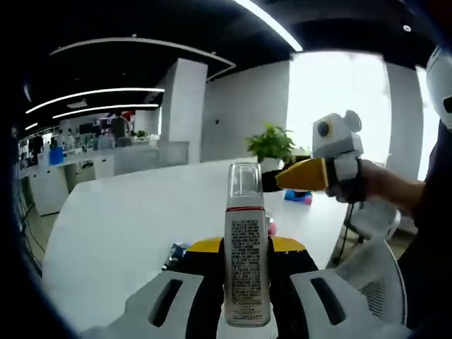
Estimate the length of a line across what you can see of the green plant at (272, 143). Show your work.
True span ≈ 32.5 cm
Opposite edges: (248, 143), (293, 143)
Apparent span = 293 - 248 = 45 px
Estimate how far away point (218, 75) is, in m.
2.86
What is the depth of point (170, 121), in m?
2.29
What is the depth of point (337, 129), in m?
0.17
